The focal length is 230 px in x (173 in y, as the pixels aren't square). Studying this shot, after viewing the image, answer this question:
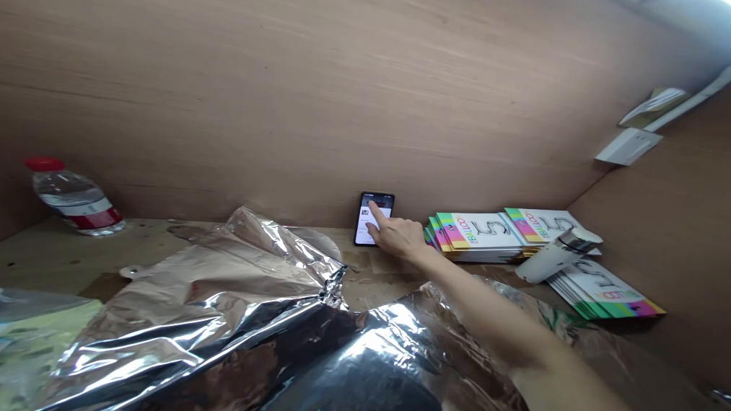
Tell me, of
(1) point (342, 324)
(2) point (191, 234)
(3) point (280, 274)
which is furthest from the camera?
(2) point (191, 234)

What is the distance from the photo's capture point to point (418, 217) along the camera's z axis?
0.57 meters

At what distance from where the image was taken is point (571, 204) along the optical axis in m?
0.60

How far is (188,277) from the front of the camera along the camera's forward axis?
379mm

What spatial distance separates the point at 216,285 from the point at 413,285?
1.133 ft

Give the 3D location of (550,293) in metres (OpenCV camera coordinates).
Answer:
(0.429, 0.271, 0.461)

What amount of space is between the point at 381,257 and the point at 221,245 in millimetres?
323

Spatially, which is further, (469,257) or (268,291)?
(469,257)

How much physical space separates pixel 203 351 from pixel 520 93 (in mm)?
696

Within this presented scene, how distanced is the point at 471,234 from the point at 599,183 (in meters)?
0.40

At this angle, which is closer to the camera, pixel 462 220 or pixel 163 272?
pixel 163 272

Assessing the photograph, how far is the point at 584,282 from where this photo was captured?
0.43 meters

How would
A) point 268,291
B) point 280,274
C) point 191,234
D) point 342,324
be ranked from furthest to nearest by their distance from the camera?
point 191,234
point 280,274
point 268,291
point 342,324

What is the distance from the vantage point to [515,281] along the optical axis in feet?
1.61

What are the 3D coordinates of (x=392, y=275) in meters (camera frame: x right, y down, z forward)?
(0.057, 0.195, 0.456)

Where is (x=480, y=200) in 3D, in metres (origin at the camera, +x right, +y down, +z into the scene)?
(0.311, -0.019, 0.592)

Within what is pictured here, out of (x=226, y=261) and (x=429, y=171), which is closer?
(x=226, y=261)

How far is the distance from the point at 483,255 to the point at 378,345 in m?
0.35

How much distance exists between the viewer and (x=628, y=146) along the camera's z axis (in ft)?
1.48

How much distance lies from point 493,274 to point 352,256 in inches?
13.55

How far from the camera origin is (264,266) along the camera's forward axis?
42.4 centimetres

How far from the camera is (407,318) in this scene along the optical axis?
1.180ft

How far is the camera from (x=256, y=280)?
1.285 ft
